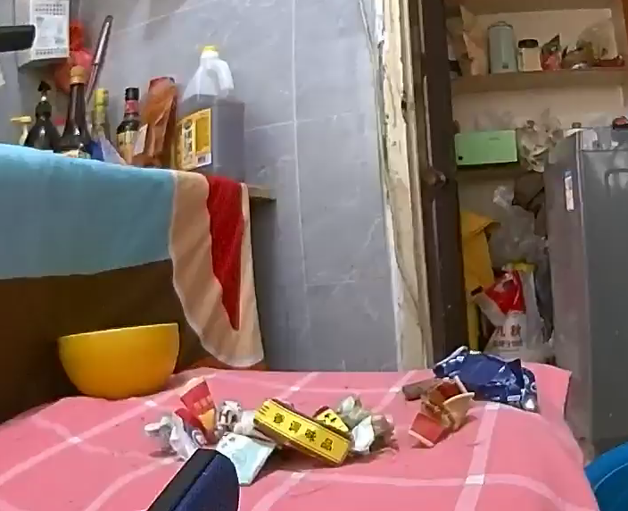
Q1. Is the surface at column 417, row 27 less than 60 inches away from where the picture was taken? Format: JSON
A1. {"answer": true}

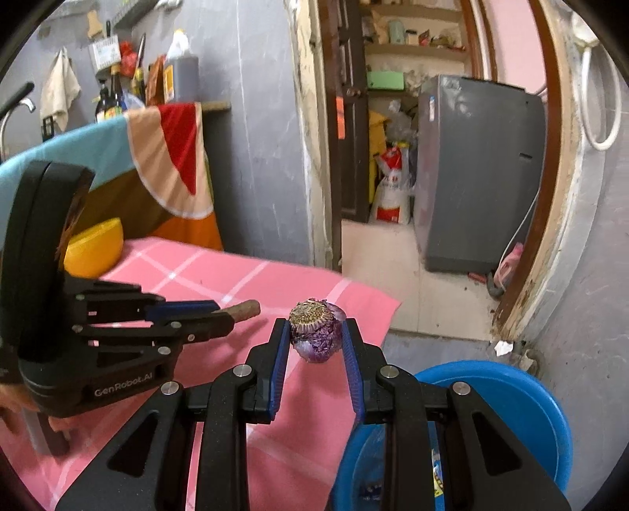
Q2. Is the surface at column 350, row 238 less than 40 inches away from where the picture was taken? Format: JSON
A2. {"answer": false}

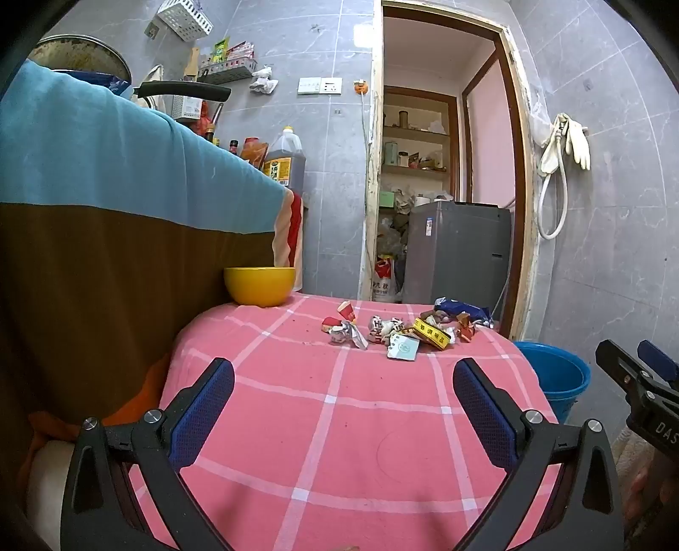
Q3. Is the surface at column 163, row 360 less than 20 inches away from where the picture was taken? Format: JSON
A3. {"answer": true}

